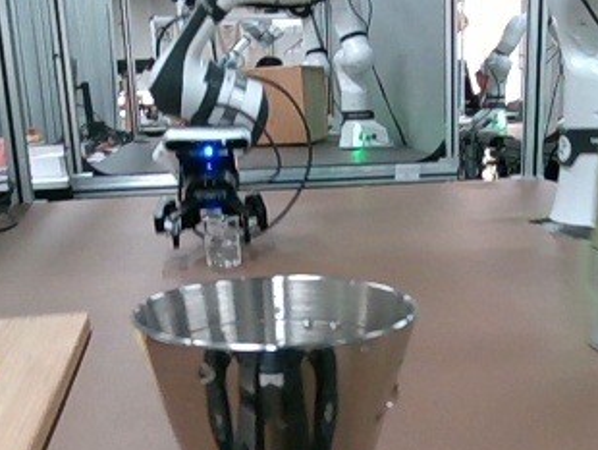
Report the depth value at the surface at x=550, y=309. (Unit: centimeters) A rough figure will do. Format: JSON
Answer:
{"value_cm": 71}
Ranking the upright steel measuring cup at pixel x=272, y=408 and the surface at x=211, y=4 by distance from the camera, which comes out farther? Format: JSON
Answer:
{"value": "surface at x=211, y=4"}
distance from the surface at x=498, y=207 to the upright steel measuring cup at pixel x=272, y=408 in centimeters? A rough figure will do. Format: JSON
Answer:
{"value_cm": 132}
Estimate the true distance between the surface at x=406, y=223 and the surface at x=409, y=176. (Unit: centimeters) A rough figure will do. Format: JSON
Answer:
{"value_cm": 114}
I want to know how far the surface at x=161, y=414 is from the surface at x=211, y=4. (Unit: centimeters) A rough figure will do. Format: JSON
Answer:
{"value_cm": 74}
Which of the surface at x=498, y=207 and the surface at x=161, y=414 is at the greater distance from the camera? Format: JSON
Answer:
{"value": "surface at x=498, y=207"}
